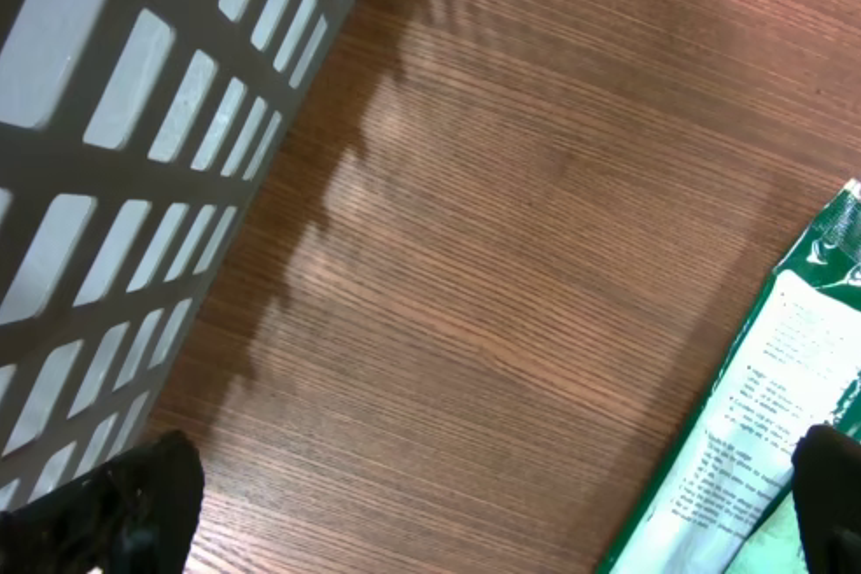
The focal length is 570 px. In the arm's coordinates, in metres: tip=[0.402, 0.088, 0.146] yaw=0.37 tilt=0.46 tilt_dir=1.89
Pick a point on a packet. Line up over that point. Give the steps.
Packet: at (847, 401)
Going straight down, the gripper lands at: (487, 338)
Offset right in the image ≈ 0.157 m
Offset up in the image ≈ -0.024 m
Image right, in the arm's axes = (cos(yaw), sin(yaw)) = (cos(0.37), sin(0.37)) = (0.932, 0.362)
Image up, in the arm's axes = (-sin(yaw), cos(yaw)) = (-0.362, 0.932)
Move = offset right * image right + offset up * image up = 0.157 * (0.932, 0.362) + (-0.024) * (-0.362, 0.932) = (0.155, 0.034) m
New position = tip + move = (0.402, 0.088) + (0.155, 0.034) = (0.557, 0.122) m
Distance to move = sqrt(0.155^2 + 0.034^2) = 0.159 m
Lined up before moving (within 0.02 m)? 0.159 >= 0.02, so no
